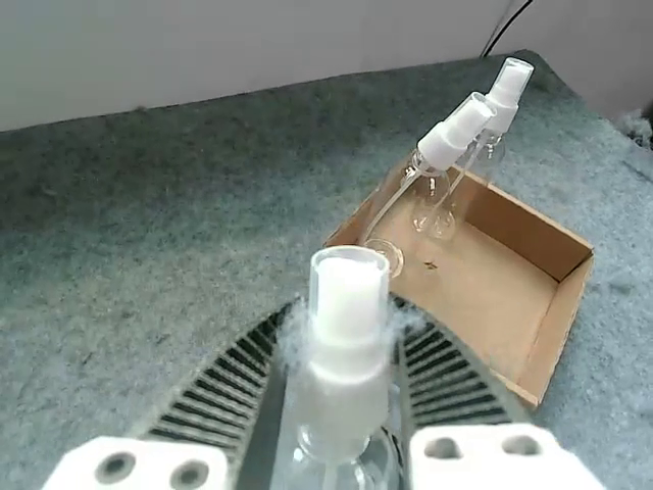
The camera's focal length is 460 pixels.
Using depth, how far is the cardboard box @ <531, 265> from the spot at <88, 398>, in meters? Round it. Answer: approx 0.33 m
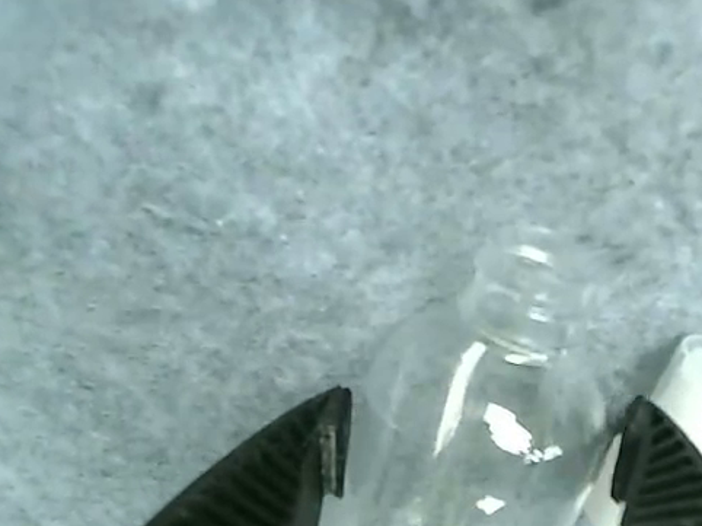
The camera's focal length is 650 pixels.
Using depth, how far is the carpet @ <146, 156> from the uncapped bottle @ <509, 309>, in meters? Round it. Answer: approx 0.07 m
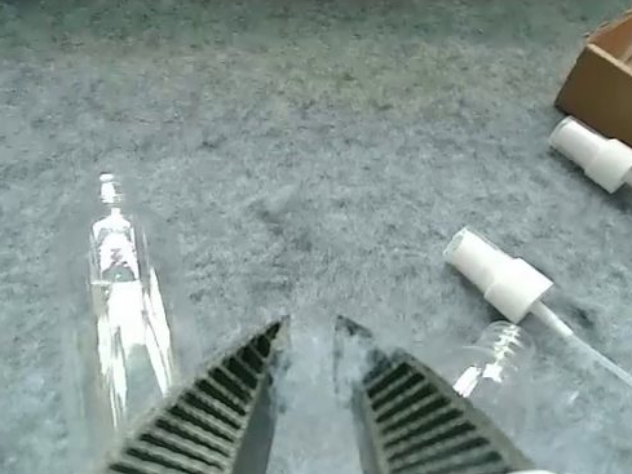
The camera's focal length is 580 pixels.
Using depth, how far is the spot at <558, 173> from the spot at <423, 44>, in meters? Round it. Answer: approx 0.11 m
